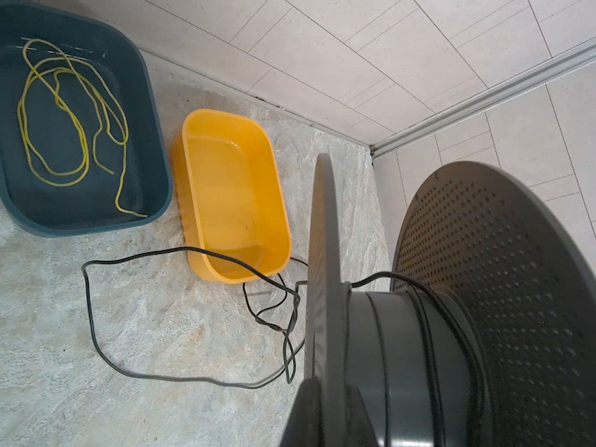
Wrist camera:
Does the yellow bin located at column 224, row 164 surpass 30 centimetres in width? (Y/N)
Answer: N
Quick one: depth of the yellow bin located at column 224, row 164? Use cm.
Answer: 58 centimetres
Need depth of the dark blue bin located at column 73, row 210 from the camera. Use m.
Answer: 0.40 metres
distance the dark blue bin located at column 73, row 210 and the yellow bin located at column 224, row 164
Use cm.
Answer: 23 centimetres
